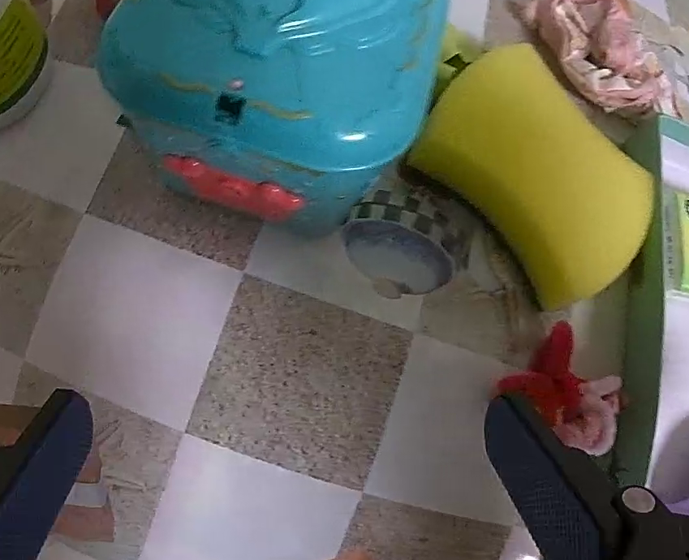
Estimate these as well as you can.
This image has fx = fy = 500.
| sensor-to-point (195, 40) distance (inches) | 3.9 |
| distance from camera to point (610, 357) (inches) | 7.7 |
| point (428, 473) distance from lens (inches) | 6.8 |
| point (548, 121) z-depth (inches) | 6.9 |
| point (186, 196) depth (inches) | 7.0 |
